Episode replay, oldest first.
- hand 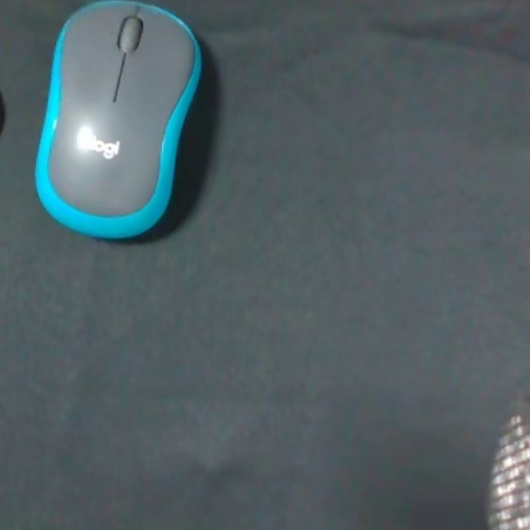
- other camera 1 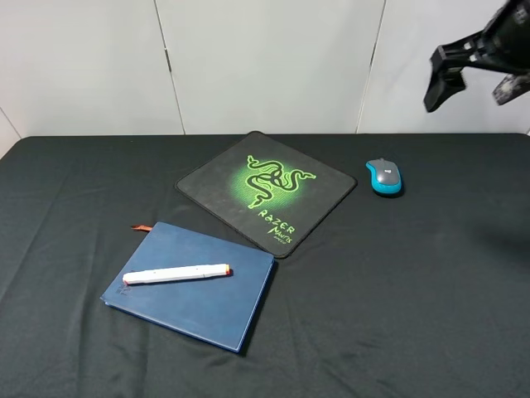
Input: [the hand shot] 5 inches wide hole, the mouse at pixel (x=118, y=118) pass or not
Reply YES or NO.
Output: YES
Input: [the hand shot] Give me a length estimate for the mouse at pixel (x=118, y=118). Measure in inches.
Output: roughly 3.8 inches
